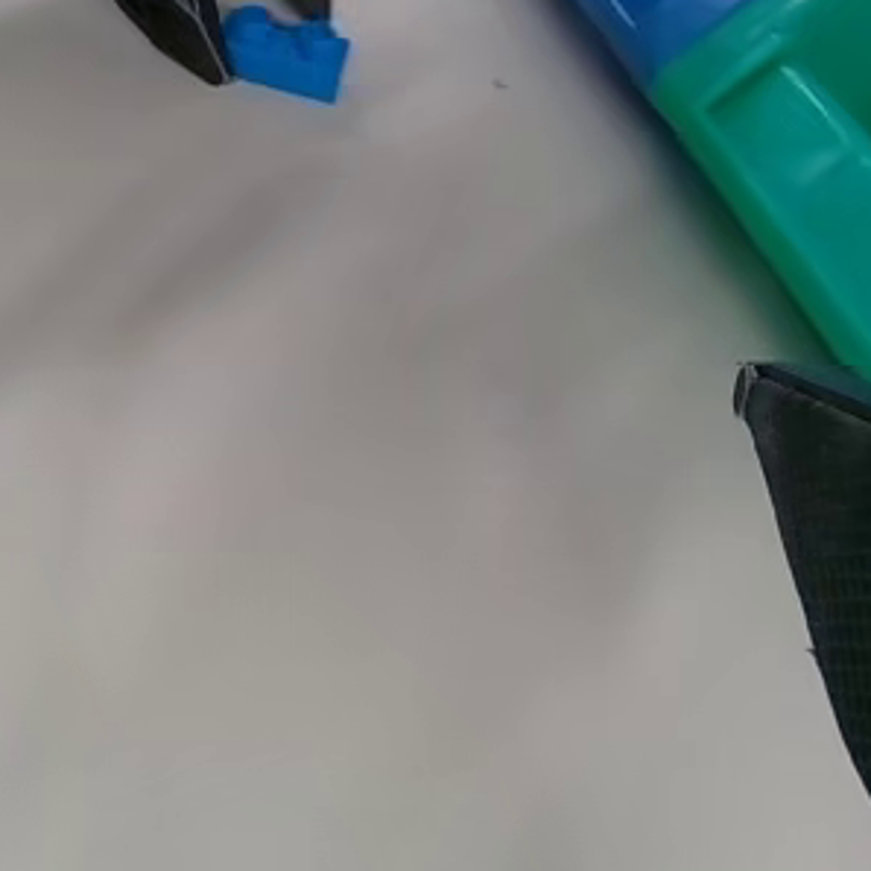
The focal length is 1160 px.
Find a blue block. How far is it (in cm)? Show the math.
Location: (296, 56)
Endpoints: (227, 37), (344, 67)
Size in pixels = √((344 - 227)² + (67 - 37)²) = 121 px
True size ≈ 2.8 cm
Depth = focal length × true size / size in pixels = 1160 × 2.8 / 121 = 26.8 cm
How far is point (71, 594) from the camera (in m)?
0.180
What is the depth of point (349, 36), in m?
0.296
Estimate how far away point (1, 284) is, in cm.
22.1
